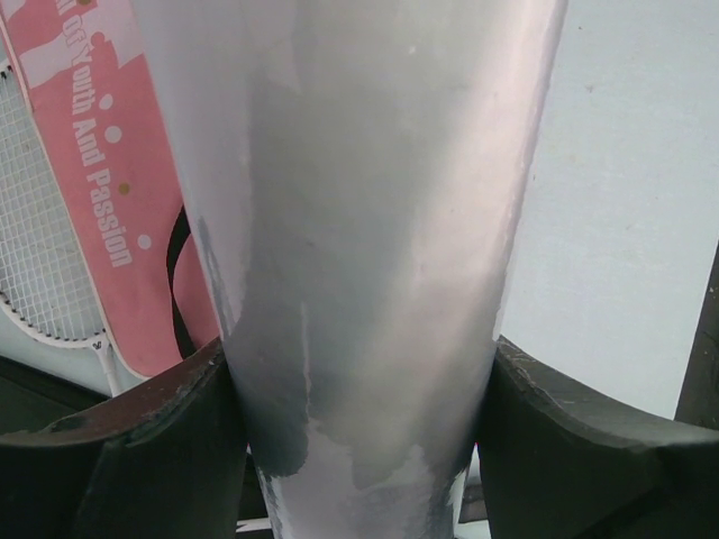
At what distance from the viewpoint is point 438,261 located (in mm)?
72

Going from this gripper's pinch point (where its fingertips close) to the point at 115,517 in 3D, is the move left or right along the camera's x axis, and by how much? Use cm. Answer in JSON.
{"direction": "left", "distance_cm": 3.3}

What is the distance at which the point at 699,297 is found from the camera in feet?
0.917

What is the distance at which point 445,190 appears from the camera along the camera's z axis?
66mm

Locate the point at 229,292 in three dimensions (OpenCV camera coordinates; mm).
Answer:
(-22, 4, 82)

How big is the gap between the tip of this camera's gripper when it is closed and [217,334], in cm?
20.8

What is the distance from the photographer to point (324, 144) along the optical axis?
6.1 cm

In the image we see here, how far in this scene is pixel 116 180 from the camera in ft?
1.102

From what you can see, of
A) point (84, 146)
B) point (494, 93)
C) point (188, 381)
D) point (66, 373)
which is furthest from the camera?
point (66, 373)

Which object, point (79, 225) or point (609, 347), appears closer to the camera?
point (609, 347)

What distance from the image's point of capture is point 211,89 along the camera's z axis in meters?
0.061

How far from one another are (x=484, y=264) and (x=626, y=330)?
0.259m

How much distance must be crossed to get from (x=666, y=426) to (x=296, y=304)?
5.9cm

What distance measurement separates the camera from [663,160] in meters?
0.280

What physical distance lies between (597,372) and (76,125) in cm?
38.7

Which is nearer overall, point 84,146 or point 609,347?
point 609,347

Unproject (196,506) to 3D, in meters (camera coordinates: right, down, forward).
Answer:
(-0.030, 0.044, 0.090)

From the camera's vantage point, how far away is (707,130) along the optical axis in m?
0.274

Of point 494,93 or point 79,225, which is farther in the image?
point 79,225

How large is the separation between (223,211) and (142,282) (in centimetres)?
29.7

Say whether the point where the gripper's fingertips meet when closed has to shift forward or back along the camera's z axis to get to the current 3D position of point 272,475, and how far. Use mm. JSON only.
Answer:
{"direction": "back", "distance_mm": 36}

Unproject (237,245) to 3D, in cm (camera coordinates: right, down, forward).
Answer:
(-1.9, -0.4, 7.4)

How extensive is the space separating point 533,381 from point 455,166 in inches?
2.00

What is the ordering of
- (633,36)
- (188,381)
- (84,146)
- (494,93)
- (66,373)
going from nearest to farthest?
1. (494,93)
2. (188,381)
3. (633,36)
4. (84,146)
5. (66,373)

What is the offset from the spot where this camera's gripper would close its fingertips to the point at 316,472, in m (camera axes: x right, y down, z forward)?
(-0.010, 0.025, -0.048)

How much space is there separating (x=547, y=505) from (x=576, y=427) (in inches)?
0.75

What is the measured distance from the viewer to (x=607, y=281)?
29.1 cm
